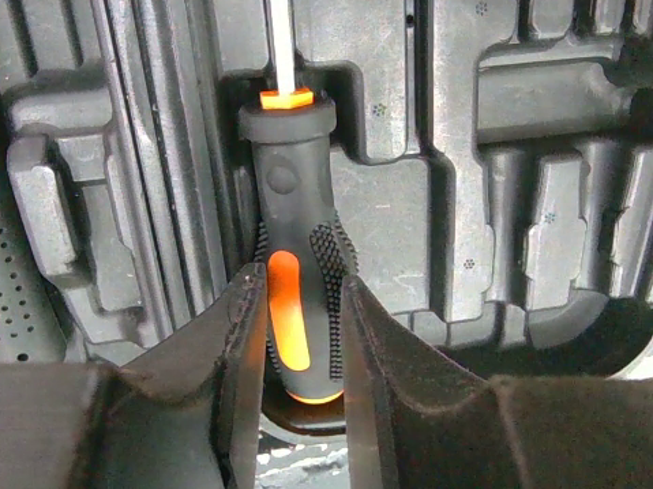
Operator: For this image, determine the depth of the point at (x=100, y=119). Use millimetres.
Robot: around 136 millimetres
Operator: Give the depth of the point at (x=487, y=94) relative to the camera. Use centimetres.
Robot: around 15.6 centimetres
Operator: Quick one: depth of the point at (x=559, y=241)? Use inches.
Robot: around 6.6 inches
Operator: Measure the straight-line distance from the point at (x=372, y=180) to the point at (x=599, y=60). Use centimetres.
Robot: around 7.5 centimetres
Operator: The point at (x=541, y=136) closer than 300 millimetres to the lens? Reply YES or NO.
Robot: YES
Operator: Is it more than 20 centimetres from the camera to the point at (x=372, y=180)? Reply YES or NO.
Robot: NO
